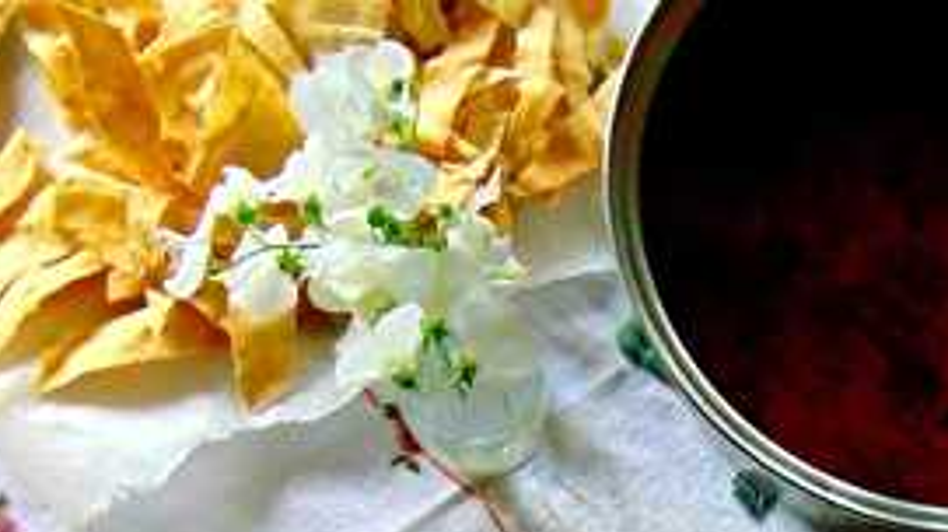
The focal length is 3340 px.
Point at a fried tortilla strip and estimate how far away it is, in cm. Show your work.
Position in the image: (134, 344)
Opposite edges: (36, 376), (215, 327)
Size in pixels = √((215 − 36)² + (376 − 327)²) = 186 px
True size ≈ 6.6 cm
Distance = focal length × true size ÷ size in pixels = 3340 × 6.6 ÷ 186 = 118.5 cm
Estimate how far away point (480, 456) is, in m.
1.204
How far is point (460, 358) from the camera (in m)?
1.127
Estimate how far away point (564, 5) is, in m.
1.213
